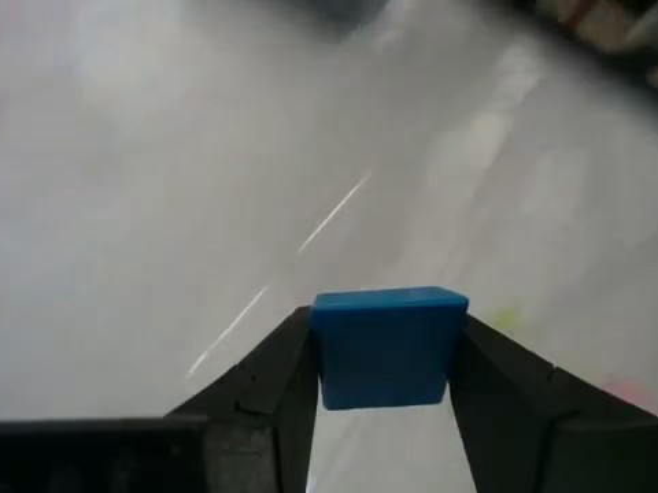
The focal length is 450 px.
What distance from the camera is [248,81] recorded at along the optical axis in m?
0.33

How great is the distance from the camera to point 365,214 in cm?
29.1

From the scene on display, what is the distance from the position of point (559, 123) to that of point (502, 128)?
0.07 metres

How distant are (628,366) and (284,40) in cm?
35.0

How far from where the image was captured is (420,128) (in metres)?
0.35

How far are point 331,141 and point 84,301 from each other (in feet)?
0.61

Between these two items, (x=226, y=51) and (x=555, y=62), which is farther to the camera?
(x=555, y=62)

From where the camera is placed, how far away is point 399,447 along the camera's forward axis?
0.713 feet

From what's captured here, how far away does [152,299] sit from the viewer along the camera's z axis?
0.743 ft

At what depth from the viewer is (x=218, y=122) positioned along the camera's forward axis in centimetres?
30.1

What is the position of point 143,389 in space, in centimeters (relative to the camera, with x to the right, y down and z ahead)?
(-8.4, 6.5, 20.3)

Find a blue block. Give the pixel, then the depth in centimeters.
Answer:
[388, 347], 9.6 centimeters

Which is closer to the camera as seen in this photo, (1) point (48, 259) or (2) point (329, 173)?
(1) point (48, 259)

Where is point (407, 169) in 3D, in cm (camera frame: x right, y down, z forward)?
(5.8, -5.6, 32.3)

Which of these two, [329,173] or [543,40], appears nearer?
[329,173]

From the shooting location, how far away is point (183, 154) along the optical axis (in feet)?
0.92

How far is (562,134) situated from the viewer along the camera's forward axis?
398mm

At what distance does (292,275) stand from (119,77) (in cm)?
18.3
